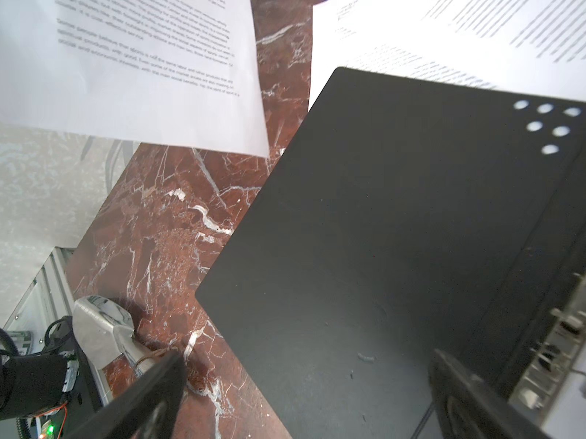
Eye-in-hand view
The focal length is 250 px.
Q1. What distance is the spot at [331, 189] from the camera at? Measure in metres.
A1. 0.247 m

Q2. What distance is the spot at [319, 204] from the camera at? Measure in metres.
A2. 0.248 m

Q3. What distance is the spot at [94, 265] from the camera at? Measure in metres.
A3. 0.445 m

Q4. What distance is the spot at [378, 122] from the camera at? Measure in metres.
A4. 0.246 m

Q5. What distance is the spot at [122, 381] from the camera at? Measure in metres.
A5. 0.309 m

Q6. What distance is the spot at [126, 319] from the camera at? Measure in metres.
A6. 0.319 m

